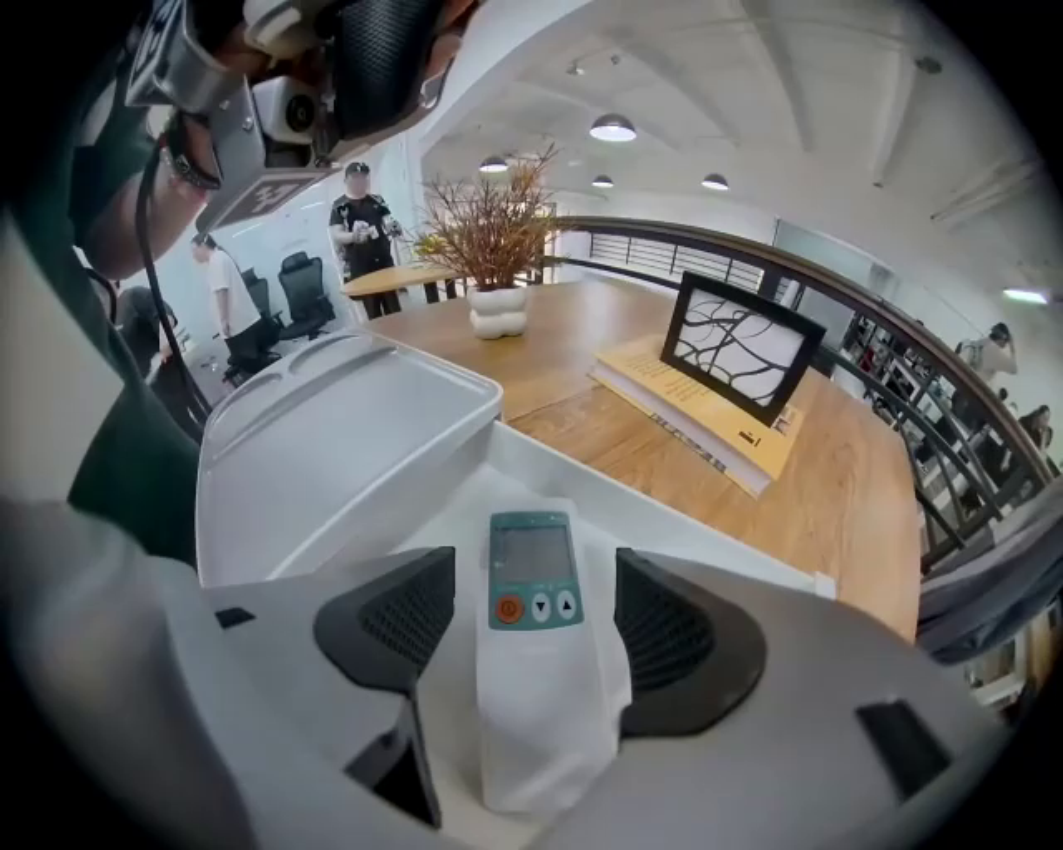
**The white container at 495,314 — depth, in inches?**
Close to 14.7 in.

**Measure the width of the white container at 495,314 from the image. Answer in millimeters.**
88 mm wide.

